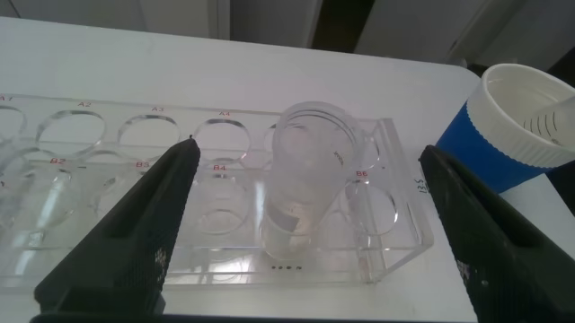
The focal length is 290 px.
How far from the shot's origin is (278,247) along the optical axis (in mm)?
156

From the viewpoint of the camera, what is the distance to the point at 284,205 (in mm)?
126

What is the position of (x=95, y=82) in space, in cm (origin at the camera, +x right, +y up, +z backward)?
(-15.9, 6.9, -24.3)

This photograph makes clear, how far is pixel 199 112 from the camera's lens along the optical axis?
0.157 meters

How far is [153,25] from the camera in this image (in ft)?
3.166

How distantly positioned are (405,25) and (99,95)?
1.295 m

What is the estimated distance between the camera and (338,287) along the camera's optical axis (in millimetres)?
183

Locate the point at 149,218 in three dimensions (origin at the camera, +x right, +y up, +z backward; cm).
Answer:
(-3.8, -1.5, -8.1)

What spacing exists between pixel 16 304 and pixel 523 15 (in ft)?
6.270

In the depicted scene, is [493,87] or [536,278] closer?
[536,278]

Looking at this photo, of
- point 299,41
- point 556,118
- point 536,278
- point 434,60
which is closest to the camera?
point 536,278

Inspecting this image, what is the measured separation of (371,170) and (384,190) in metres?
0.014

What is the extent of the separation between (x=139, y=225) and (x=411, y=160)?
0.757 ft

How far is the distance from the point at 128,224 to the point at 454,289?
20.7 cm

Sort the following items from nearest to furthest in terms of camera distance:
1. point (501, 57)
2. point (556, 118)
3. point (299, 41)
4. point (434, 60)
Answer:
point (556, 118) < point (299, 41) < point (434, 60) < point (501, 57)

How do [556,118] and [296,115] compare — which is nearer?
[296,115]

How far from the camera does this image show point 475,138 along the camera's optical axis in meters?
0.190

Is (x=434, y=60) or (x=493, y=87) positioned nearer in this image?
(x=493, y=87)

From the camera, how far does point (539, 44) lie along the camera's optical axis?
145.2 centimetres

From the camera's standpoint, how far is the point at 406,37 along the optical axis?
1255 mm

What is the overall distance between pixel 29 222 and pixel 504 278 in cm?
17.2

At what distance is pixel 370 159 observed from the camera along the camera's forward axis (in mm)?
171

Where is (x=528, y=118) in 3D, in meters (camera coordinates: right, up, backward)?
(0.154, 0.029, -0.182)
